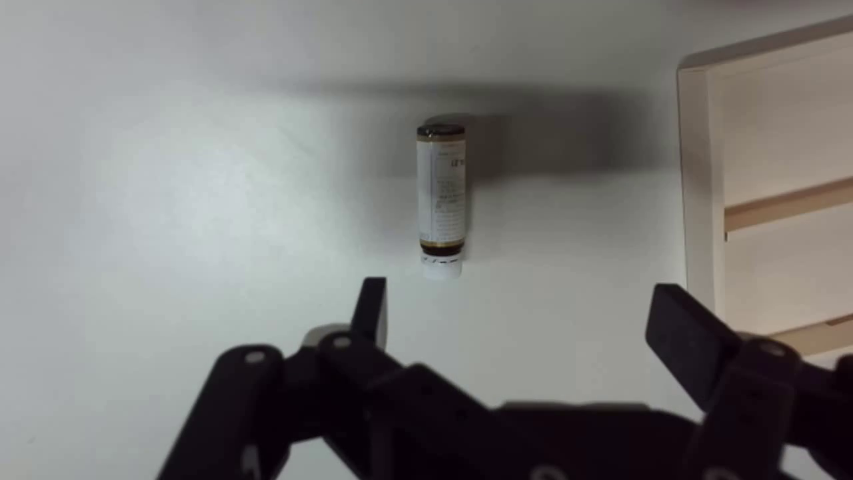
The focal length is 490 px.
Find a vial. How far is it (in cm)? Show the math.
Position in the image: (441, 194)
Opposite edges: (418, 198), (467, 197)
Span in pixels = √((467 − 418)² + (198 − 197)²) = 49 px
True span ≈ 2.5 cm
Depth = focal length × true span ÷ span in pixels = 490 × 2.5 ÷ 49 = 25.0 cm
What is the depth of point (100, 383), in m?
0.27
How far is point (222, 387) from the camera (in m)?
0.10
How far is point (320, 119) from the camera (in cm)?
24.2
